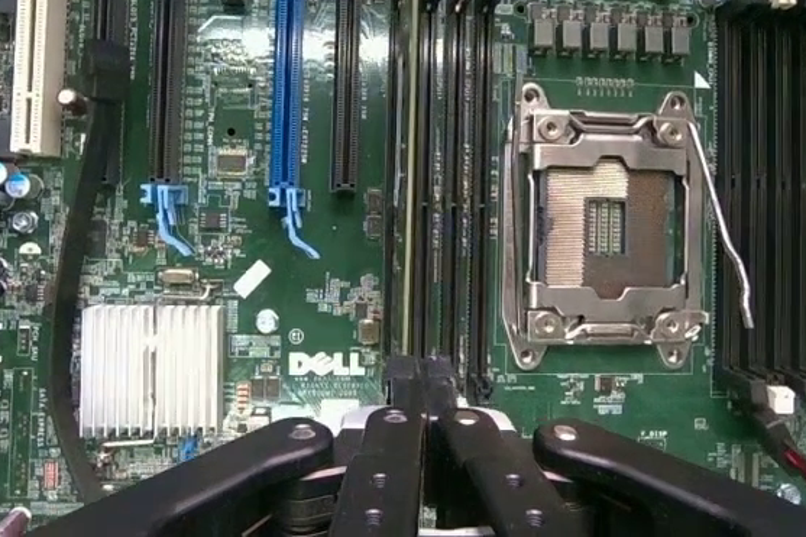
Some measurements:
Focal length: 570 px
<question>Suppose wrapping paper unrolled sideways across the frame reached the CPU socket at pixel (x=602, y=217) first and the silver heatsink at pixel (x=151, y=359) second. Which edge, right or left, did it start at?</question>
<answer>right</answer>
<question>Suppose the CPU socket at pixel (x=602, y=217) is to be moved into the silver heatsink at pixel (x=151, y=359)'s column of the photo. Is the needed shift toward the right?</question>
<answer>no</answer>
